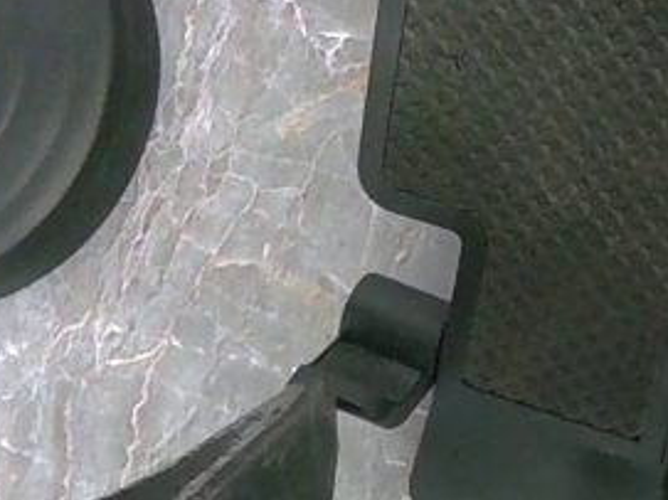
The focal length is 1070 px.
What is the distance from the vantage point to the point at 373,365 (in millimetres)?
161

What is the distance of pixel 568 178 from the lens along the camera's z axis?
0.14m

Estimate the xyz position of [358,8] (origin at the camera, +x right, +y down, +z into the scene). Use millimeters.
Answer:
(7, -56, 257)

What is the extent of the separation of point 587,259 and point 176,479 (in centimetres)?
6.2

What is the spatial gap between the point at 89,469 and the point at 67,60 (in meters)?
0.09

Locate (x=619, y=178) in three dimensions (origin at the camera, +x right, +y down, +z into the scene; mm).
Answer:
(37, -10, 138)

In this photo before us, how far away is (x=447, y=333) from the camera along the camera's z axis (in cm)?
15.6

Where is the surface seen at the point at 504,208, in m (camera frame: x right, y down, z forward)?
(0.023, -0.006, 0.144)

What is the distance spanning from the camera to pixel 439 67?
14.0cm

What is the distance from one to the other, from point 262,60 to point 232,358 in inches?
2.74

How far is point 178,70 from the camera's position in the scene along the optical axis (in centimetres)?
27.0

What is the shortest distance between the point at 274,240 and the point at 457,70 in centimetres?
12.5

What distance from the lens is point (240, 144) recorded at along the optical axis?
0.864 feet

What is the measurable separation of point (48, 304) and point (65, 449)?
3.4 cm

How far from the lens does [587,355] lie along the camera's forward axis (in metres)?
0.15

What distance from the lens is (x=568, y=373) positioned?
150 mm

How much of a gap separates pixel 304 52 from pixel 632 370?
0.14 m

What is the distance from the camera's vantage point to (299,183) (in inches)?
10.16
